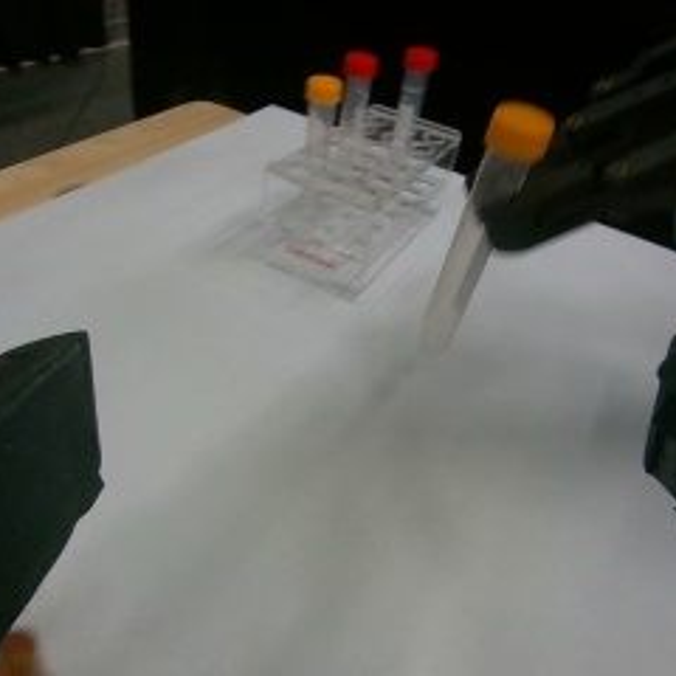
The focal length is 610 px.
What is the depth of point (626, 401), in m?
0.372
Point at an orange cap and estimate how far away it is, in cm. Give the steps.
Pixel: (519, 130)
Endpoints: (492, 122), (548, 140)
Apparent span = √((548 - 492)² + (140 - 122)²) = 59 px
Real span ≈ 2.0 cm
Distance from the camera = focal length × real span / apparent span = 610 × 2.0 / 59 = 20.7 cm
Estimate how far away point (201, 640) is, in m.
0.236
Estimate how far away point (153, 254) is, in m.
0.427
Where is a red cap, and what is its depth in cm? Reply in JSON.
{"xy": [359, 60], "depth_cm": 41.1}
